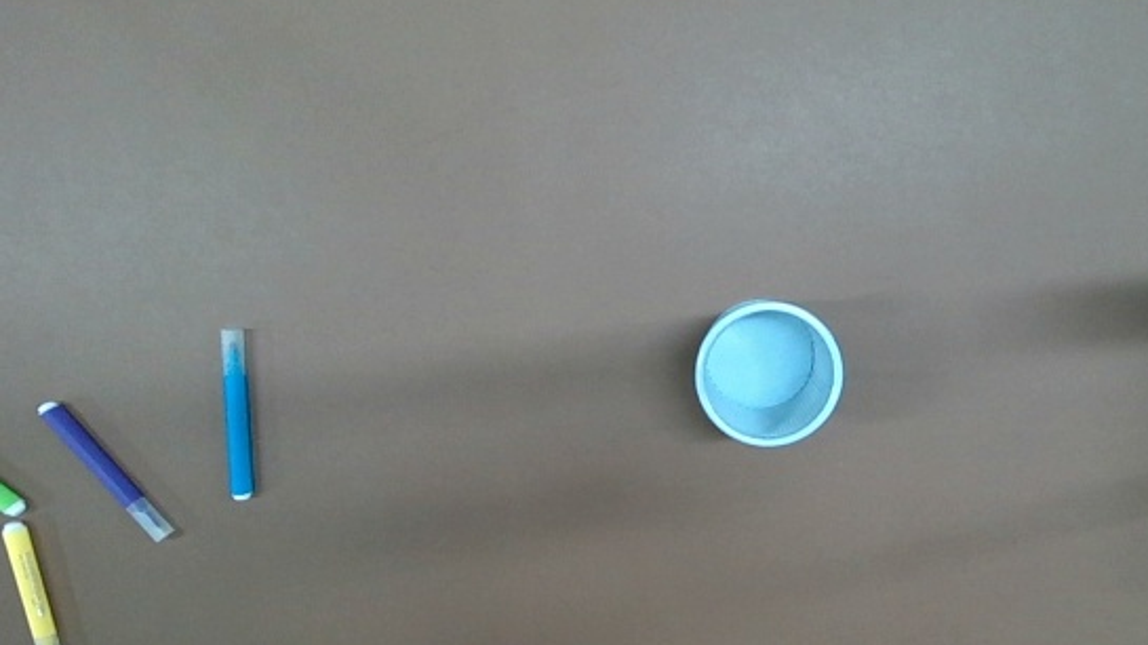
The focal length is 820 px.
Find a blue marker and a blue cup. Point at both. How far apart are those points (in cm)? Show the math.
Blue marker: at (72, 433), depth: about 61.6 cm
Blue cup: at (769, 363), depth: about 59.0 cm
Offset across the image: about 53.1 cm
Depth offset = 61.6 - 59.0 = 2.6 cm
Distance = sqrt(offset across the image^2 + depth offset^2) = sqrt(53.1^2 + 2.6^2) = 53.2 cm
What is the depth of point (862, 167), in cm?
56.3
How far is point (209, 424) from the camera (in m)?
0.622
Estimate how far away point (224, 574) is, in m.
0.650
